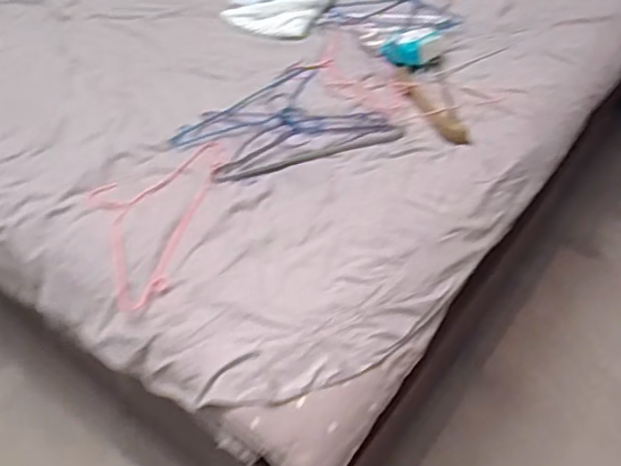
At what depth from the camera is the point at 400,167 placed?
1.172 meters

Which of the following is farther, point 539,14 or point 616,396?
point 539,14

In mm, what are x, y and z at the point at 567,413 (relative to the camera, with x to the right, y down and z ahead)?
(598, 420, 1387)

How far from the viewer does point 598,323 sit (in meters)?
1.543

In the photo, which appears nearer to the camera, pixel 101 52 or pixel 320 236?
pixel 320 236

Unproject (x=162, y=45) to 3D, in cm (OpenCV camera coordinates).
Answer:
(-35.8, -45.5, 146.7)

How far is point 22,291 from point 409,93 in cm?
88.2

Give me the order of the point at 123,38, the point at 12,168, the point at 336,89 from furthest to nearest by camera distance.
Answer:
the point at 123,38 > the point at 336,89 > the point at 12,168

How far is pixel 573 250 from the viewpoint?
1.876 m

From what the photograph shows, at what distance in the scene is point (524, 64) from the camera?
53.22 inches

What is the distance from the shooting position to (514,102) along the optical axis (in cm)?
133.0

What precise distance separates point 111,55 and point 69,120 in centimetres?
28.0

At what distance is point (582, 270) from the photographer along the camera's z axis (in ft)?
5.480

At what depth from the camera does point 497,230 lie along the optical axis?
1136 mm

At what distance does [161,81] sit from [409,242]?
689 millimetres

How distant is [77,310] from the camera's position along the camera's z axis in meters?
1.038

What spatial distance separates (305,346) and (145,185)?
0.450 metres

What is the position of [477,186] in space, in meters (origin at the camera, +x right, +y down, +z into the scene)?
(0.320, -0.089, 1.149)

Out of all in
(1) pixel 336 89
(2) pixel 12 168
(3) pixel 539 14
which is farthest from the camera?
(3) pixel 539 14

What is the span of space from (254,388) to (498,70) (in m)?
0.936

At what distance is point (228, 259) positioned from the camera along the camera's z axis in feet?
3.311

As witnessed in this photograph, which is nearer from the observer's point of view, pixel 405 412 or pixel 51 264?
pixel 51 264

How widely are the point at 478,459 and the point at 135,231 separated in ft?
2.972
